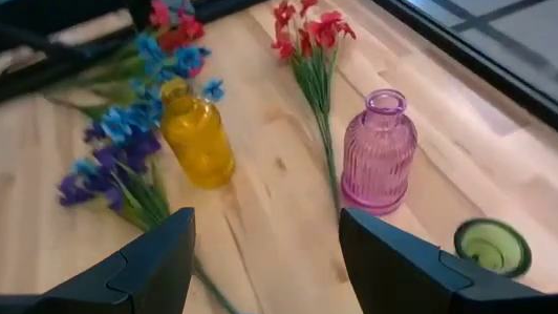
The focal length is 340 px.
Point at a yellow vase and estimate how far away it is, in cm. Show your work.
Location: (195, 139)
Endpoints: (168, 143), (221, 124)
Apparent size = sqrt((221 - 168)**2 + (143 - 124)**2) = 56 px
Physical size ~ 5.9 cm
Distance = focal length * physical size / apparent size = 340 * 5.9 / 56 = 35.8 cm
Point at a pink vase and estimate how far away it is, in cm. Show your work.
Location: (379, 153)
Endpoints: (344, 149), (413, 155)
Apparent size = sqrt((413 - 344)**2 + (155 - 149)**2) = 69 px
Physical size ~ 5.7 cm
Distance = focal length * physical size / apparent size = 340 * 5.7 / 69 = 28.1 cm
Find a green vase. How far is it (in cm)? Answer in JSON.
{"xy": [492, 247], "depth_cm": 18.8}
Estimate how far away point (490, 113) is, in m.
0.390
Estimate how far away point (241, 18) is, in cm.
62.4
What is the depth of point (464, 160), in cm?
36.2
